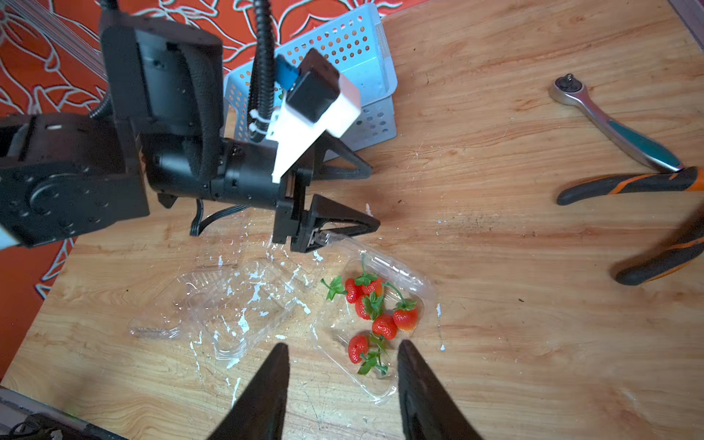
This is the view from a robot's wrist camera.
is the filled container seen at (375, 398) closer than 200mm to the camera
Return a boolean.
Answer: False
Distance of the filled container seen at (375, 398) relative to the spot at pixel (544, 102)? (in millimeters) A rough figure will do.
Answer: 382mm
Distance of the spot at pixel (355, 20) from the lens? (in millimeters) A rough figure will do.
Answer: 420mm
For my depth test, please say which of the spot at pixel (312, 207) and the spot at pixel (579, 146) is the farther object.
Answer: The spot at pixel (579, 146)
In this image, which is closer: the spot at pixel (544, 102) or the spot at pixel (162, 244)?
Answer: The spot at pixel (544, 102)
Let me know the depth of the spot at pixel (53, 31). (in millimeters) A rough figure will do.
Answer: 553mm
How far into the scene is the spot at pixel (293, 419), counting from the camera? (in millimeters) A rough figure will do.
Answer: 267mm
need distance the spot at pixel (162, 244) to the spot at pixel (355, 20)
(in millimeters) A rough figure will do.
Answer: 505mm
